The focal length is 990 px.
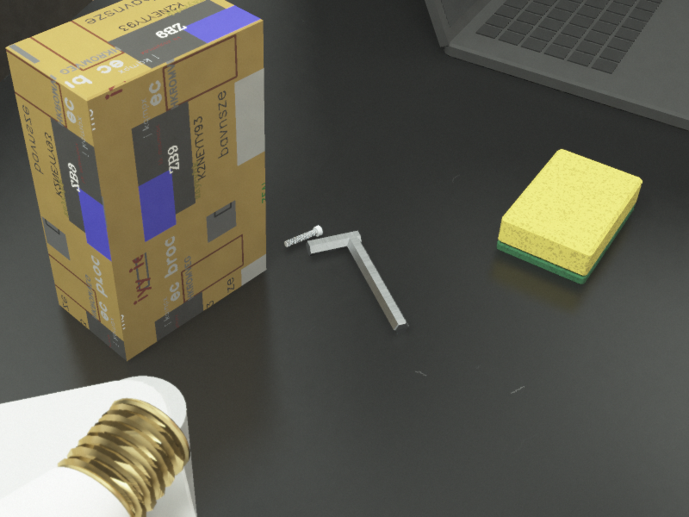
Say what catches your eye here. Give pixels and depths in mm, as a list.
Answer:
- sponge [569,215]: 591 mm
- box [146,160]: 460 mm
- hex key [366,270]: 575 mm
- bolt [304,236]: 599 mm

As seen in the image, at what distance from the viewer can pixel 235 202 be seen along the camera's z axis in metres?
0.527

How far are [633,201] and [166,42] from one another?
1.047ft

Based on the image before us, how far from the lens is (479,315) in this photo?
1.841 ft

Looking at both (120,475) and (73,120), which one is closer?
(120,475)

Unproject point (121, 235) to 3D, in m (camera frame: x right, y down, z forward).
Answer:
(-0.107, -0.011, 0.472)

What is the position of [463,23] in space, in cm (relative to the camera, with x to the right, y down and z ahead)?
(9.5, -18.6, 78.5)

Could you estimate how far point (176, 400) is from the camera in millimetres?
299

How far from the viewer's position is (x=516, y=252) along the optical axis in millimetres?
596

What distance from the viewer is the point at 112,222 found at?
18.23 inches

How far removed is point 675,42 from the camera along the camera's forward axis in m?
0.782

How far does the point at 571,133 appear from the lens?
702 millimetres

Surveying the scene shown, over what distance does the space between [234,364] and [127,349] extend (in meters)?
0.056

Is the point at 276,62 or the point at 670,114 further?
the point at 276,62

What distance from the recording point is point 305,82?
0.737 meters

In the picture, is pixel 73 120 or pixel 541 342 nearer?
pixel 73 120

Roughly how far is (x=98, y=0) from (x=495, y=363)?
0.484 m

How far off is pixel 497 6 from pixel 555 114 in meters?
0.142
